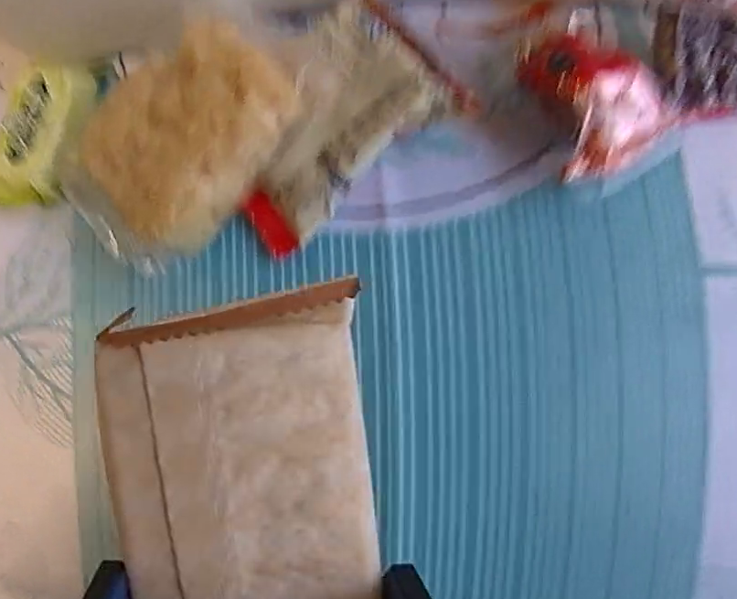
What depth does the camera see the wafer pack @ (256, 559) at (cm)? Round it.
about 10 cm

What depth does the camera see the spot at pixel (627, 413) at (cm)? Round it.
about 17 cm

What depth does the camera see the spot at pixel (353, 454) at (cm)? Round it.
about 11 cm

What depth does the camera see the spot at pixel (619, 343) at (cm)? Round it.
about 18 cm

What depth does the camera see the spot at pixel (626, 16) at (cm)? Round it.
about 19 cm

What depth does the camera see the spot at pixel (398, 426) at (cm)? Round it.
about 18 cm

